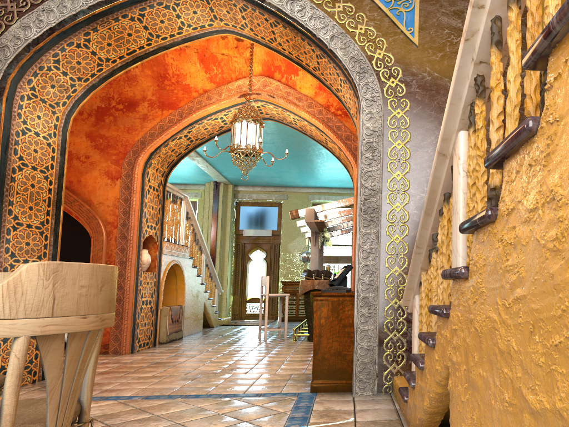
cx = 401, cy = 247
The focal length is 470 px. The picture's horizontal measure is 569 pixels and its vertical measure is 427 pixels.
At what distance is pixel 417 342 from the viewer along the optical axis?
152 inches

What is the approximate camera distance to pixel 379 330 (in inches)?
196

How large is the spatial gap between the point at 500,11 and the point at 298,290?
13810 millimetres

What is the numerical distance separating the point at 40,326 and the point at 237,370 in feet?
17.1

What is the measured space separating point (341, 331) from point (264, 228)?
11.7 m

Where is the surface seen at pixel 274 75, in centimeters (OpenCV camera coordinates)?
(-218, -294, 811)

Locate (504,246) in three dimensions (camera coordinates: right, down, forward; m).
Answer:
(0.34, 0.00, 1.53)

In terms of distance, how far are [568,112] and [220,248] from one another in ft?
49.8

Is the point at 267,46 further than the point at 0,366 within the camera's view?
Yes

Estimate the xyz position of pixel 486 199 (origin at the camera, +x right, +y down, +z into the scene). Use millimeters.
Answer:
(395, -216, 2148)

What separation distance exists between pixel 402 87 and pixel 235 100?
13.6 ft

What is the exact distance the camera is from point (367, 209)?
196 inches

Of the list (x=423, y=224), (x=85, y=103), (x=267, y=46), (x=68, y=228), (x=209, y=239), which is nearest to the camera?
(x=423, y=224)

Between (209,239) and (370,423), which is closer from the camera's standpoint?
(370,423)

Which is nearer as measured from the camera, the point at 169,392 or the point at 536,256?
the point at 536,256

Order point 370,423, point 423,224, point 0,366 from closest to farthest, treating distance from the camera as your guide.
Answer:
1. point 423,224
2. point 370,423
3. point 0,366

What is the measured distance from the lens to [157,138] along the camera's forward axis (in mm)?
7920

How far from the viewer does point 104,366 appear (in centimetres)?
650

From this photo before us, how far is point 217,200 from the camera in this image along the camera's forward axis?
15.0m

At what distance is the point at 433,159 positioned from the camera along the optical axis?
5.18m

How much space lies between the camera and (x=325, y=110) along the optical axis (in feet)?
27.3

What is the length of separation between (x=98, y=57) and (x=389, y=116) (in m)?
3.53

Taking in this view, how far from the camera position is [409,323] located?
16.4 feet
